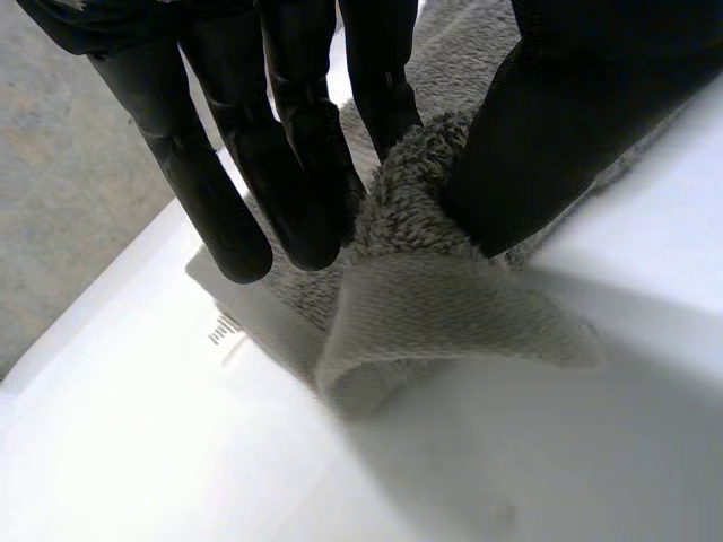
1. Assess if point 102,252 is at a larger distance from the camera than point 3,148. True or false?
True
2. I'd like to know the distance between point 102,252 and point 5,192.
0.120 metres
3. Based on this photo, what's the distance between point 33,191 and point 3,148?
0.053 metres
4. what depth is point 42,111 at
0.504 metres
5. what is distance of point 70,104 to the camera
0.516 metres
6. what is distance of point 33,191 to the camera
0.525 metres
